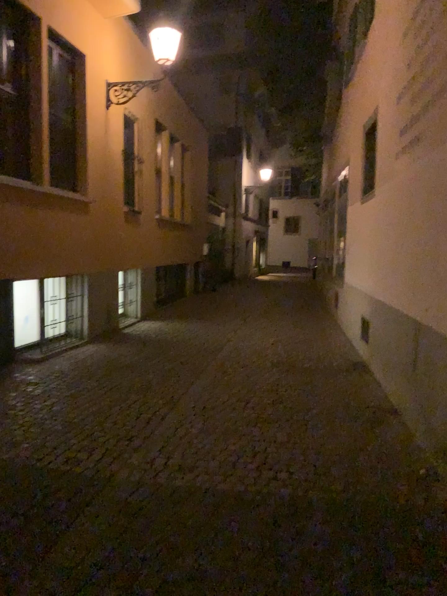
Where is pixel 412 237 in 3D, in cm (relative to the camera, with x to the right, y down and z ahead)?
(155, -44, 404)

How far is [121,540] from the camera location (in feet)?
8.52

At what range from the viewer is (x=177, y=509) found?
9.50 ft

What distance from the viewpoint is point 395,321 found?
4430mm

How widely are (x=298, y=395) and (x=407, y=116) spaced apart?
277cm

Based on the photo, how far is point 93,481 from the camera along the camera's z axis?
10.5ft

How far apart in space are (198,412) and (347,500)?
1815mm

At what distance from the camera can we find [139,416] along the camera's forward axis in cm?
436

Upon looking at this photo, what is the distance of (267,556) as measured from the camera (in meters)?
2.44

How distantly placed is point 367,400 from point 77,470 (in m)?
2.80

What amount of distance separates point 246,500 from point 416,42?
370 cm

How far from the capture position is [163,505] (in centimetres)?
295

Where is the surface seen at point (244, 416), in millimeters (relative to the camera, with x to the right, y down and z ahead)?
(195, 1112, 4398)

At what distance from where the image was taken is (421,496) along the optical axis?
2955 millimetres

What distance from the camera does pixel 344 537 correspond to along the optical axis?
259 cm

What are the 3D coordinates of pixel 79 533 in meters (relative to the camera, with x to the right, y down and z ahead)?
(-0.77, 1.29, 2.64)

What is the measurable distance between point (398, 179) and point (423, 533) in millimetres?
2958
